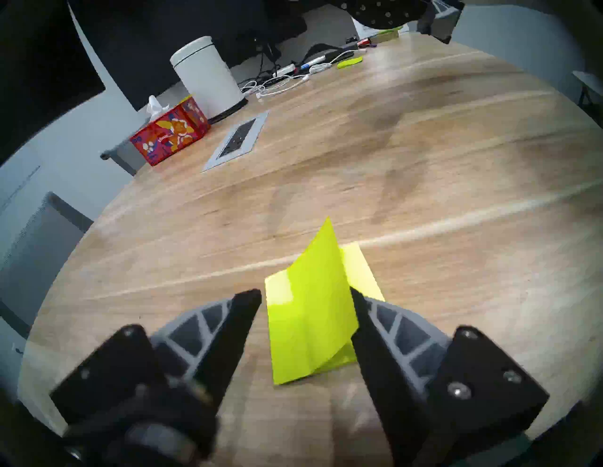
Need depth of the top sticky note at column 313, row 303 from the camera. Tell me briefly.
The camera is separated from the top sticky note at column 313, row 303 by 13.9cm.
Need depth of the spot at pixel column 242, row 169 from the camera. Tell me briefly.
The camera is separated from the spot at pixel column 242, row 169 by 36.5cm.
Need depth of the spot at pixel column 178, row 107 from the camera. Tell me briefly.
The camera is separated from the spot at pixel column 178, row 107 by 63.3cm.
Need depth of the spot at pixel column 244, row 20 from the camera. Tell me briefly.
The camera is separated from the spot at pixel column 244, row 20 by 86.6cm.
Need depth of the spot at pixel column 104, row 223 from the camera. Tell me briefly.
The camera is separated from the spot at pixel column 104, row 223 by 54.9cm.
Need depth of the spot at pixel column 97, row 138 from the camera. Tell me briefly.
The camera is separated from the spot at pixel column 97, row 138 by 130.2cm.
